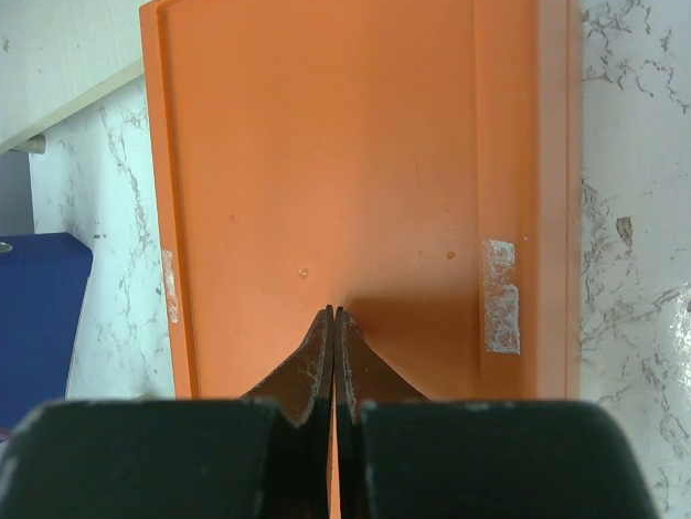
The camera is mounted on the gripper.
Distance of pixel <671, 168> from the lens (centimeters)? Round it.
21cm
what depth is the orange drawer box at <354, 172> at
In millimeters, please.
143mm
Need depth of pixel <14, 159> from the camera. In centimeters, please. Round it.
58cm
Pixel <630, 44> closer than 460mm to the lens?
yes
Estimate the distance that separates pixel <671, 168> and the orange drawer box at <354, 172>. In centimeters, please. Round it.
17cm
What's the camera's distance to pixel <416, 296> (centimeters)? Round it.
14cm
